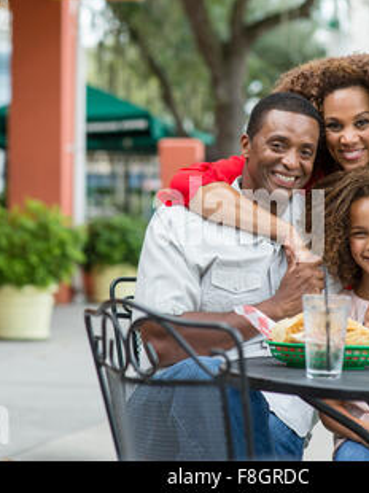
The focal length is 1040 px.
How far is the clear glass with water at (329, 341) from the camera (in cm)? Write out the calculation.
Opposite edges: (326, 294), (326, 378)
Physical size: about 21.0 cm
Size in the image = 378 - 294 = 84 px
Distance = focal length * physical size / size in the image = 1040 * 21.0 / 84 = 260.0 cm
